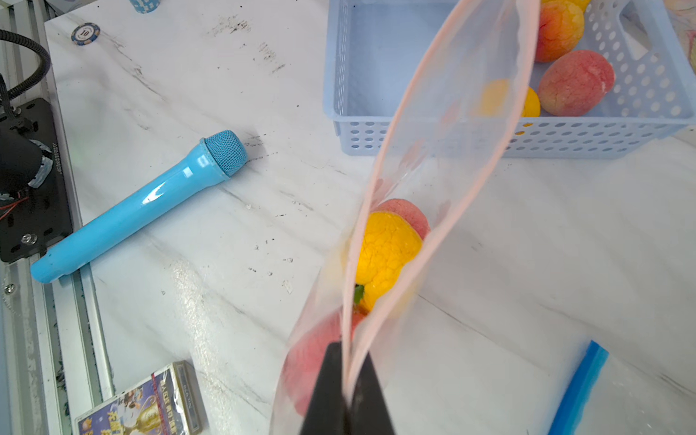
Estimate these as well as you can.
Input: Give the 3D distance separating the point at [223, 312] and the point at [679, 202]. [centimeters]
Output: About 47.7cm.
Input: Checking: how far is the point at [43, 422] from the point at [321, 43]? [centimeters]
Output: About 47.6cm.
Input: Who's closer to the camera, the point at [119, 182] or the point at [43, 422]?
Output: The point at [43, 422].
